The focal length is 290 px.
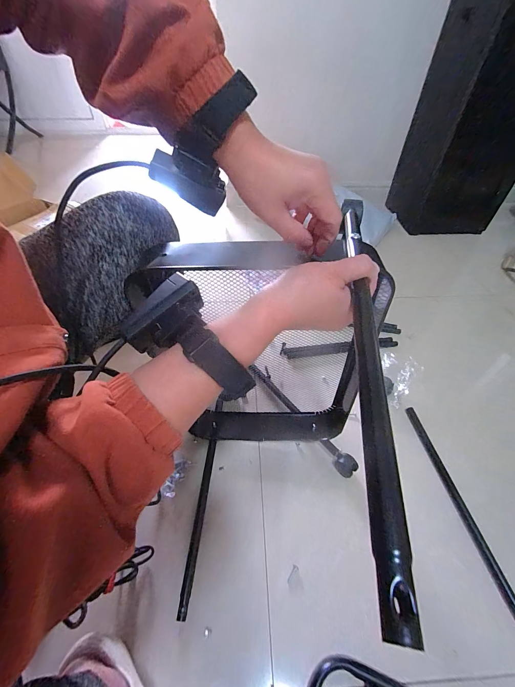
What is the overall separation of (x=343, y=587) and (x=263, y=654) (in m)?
0.137

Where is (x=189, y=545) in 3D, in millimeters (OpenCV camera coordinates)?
(-113, 336, 477)

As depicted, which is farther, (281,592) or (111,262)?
(281,592)

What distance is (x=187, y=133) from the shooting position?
0.232 meters

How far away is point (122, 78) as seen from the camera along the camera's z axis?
0.208 metres

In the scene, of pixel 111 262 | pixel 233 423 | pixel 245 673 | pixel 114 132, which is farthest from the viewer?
pixel 114 132

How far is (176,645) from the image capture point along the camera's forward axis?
0.392 m

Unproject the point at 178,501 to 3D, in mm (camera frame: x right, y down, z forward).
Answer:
(-144, 289, 523)

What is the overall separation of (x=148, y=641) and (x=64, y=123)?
105.81 inches

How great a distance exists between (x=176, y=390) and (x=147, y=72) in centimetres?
23.1

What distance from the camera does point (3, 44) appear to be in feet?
5.269

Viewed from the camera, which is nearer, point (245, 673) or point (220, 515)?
point (245, 673)

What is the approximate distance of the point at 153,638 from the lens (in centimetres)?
39.5

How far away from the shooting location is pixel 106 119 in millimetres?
2004

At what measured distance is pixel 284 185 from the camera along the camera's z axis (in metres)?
0.247

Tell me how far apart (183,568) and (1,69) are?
2648 mm

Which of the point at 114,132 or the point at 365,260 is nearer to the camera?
the point at 365,260

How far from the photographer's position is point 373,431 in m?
0.158

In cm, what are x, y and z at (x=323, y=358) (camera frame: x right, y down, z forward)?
(17.2, 3.8, 74.5)

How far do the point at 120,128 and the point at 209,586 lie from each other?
2660 mm

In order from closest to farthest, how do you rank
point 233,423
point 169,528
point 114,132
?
point 169,528
point 233,423
point 114,132

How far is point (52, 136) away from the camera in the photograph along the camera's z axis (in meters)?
2.017

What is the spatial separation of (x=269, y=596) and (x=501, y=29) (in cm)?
159.0
